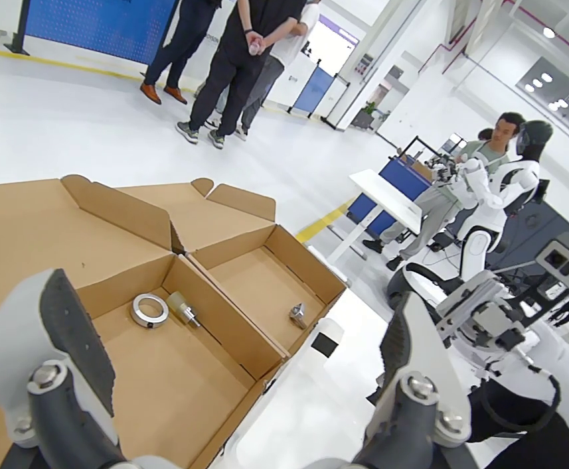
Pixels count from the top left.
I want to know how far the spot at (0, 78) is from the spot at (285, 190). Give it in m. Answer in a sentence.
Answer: The vector from the spot at (0, 78) to the spot at (285, 190) has a length of 2.31 m.
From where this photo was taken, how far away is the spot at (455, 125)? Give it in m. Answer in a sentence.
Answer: The spot at (455, 125) sits 6.45 m from the camera.
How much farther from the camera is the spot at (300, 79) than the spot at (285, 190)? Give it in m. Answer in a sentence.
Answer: Relative to the camera, the spot at (300, 79) is deeper than the spot at (285, 190) by 2.29 m.
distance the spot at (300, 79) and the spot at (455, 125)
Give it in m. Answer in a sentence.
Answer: As the crow flies, the spot at (300, 79) to the spot at (455, 125) is 3.06 m.
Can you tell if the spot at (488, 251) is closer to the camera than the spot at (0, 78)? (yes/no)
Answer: No.
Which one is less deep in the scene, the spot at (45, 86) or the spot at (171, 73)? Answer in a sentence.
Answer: Between the spot at (171, 73) and the spot at (45, 86), the nearer to the camera turns out to be the spot at (45, 86).
